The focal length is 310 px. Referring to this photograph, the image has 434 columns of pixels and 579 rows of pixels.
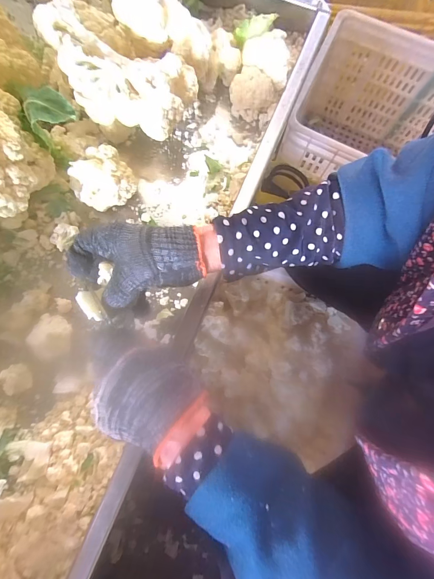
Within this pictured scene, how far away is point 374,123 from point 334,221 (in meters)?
0.845

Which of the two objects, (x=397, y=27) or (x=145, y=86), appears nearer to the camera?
(x=145, y=86)

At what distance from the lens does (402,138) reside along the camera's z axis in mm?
914

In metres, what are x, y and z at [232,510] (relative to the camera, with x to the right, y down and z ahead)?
(0.012, 0.173, 0.239)

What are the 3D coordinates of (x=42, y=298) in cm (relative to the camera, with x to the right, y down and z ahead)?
(-23.4, 1.2, 41.0)

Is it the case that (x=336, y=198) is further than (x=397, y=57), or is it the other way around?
(x=397, y=57)

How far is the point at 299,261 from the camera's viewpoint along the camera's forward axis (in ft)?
1.091

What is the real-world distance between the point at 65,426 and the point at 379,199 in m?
0.435

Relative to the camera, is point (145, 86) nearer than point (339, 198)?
No

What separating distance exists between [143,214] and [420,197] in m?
0.344

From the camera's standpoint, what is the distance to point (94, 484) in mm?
347

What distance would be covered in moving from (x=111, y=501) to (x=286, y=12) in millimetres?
755

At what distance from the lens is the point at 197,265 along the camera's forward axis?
28.9 centimetres

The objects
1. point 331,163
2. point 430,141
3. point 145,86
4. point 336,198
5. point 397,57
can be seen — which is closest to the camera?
point 430,141

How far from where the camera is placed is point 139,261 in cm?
27.6

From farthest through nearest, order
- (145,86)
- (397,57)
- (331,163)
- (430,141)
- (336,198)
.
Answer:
(397,57) → (331,163) → (145,86) → (336,198) → (430,141)

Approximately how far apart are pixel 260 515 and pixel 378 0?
1477 mm

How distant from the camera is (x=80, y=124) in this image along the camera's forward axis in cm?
46.1

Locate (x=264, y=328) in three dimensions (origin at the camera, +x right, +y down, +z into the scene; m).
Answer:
(0.086, 0.070, 0.551)

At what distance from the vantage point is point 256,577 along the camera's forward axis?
234 millimetres

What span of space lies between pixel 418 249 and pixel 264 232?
0.434ft

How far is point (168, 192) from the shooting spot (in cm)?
46.6

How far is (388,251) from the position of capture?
0.328 m
